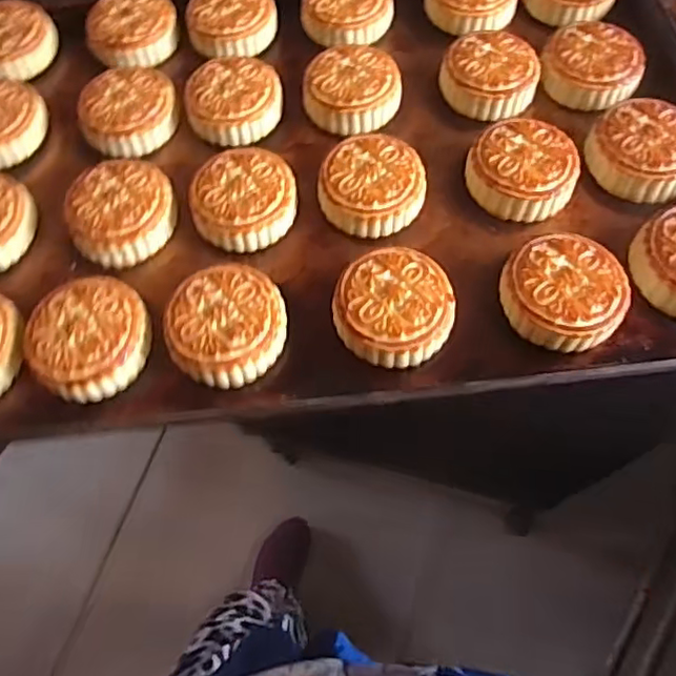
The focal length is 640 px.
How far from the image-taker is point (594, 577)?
48.82 inches

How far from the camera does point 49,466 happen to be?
1375 millimetres

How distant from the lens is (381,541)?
1392mm

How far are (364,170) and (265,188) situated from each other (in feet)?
0.228

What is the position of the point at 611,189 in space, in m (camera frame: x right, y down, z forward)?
(0.195, -0.111, 0.453)

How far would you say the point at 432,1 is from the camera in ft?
1.665

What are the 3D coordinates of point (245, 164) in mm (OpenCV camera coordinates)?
(-66, -126, 436)

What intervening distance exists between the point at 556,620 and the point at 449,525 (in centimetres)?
24.1

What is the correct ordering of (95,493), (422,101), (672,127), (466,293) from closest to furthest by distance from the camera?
1. (672,127)
2. (422,101)
3. (466,293)
4. (95,493)

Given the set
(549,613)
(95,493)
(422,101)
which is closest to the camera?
(422,101)

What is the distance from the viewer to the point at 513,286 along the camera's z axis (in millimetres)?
396

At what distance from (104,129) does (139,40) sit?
3.84 inches

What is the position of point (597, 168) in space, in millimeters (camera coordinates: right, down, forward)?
(186, -126, 452)

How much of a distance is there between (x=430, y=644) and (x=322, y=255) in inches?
43.25

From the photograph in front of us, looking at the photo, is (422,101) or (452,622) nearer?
(422,101)

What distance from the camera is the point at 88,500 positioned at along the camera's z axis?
1.400 metres

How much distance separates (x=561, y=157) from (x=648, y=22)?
16.8 centimetres

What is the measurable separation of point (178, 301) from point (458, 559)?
1.103 meters

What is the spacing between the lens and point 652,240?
0.405 metres

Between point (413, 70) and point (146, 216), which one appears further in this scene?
point (413, 70)

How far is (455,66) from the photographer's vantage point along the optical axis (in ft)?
1.528

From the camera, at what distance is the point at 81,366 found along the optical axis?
1.262ft

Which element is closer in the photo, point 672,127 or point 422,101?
point 672,127
